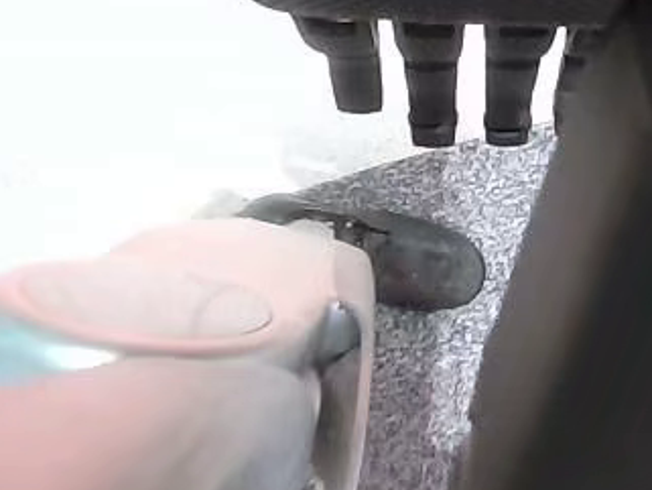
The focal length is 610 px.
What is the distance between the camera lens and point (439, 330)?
490mm

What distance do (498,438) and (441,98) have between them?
115 mm

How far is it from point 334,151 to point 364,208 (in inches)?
2.04

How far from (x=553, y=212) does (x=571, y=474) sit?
1.21 inches

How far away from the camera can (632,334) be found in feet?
0.194

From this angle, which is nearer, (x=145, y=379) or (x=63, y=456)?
(x=63, y=456)

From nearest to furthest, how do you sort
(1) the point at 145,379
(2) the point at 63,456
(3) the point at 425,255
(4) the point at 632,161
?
(4) the point at 632,161 < (2) the point at 63,456 < (1) the point at 145,379 < (3) the point at 425,255

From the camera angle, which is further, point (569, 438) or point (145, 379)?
point (145, 379)

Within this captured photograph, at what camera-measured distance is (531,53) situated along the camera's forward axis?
0.149m

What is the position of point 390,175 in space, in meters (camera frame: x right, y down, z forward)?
(0.052, -0.055, 0.494)

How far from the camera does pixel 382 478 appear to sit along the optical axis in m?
0.491

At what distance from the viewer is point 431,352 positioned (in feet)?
1.609

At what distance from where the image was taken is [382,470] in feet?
1.612

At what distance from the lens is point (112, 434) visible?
0.479 feet

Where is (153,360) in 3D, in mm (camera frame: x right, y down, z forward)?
(-42, 29, 176)

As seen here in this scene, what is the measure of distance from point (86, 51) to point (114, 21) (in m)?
0.031

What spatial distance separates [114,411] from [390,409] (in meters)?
0.363

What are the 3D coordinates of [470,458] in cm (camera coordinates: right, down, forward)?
(2.2, 3.3, 9.6)

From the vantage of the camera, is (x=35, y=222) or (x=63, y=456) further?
(x=35, y=222)

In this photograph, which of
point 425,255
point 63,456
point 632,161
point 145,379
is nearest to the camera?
point 632,161

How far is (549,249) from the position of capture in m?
0.070

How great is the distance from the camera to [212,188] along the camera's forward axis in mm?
505

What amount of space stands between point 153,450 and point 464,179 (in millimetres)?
384
